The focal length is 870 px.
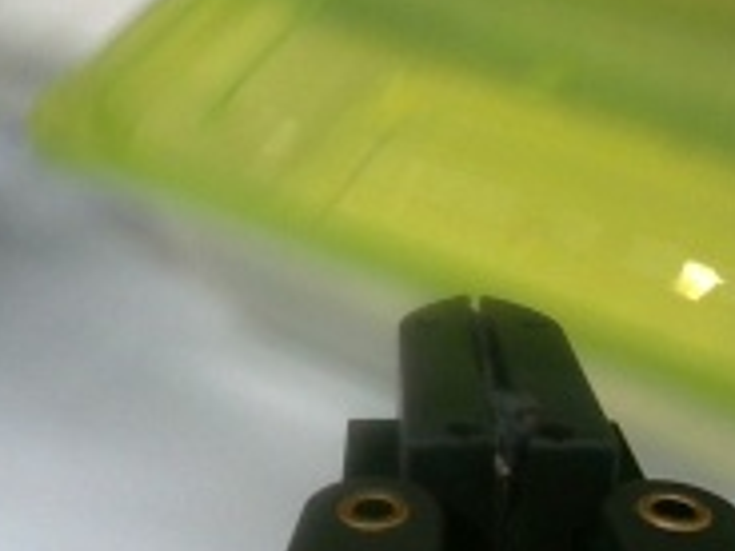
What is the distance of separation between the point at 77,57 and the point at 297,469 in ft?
0.500

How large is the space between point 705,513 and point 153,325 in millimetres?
164

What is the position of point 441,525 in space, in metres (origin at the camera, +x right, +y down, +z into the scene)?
(0.006, 0.020, 0.069)

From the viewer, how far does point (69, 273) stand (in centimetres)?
22.7

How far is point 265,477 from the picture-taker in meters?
0.184

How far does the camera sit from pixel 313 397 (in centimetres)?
19.6

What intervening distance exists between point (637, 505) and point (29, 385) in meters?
0.169

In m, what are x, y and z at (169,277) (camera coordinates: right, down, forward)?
(-0.050, 0.001, 0.223)

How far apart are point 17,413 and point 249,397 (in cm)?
5.4

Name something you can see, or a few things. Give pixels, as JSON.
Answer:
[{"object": "yellow-green lid", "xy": [581, 137]}]

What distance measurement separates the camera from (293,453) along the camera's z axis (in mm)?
186

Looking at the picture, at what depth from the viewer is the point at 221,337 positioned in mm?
209

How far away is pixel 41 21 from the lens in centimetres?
28.0

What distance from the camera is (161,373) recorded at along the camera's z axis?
0.669ft

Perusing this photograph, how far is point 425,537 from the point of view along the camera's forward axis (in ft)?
0.222
